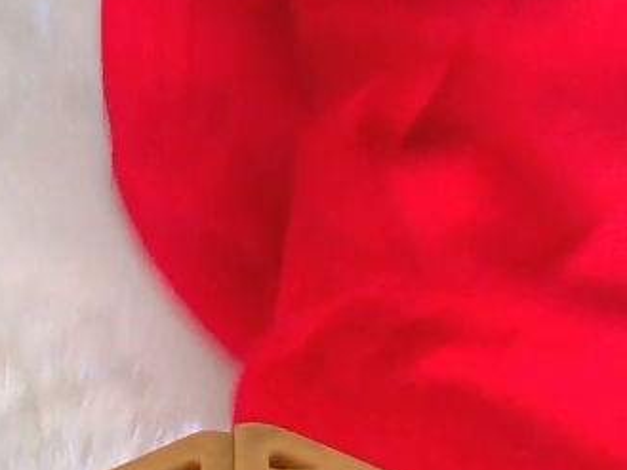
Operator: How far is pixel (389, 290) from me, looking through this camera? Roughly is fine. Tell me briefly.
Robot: The range from the camera to pixel (389, 290) is 0.18 m.
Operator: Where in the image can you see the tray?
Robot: I can't tell, because I don't see any tray.
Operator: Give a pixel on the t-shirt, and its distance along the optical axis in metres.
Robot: (481, 160), 0.18 m
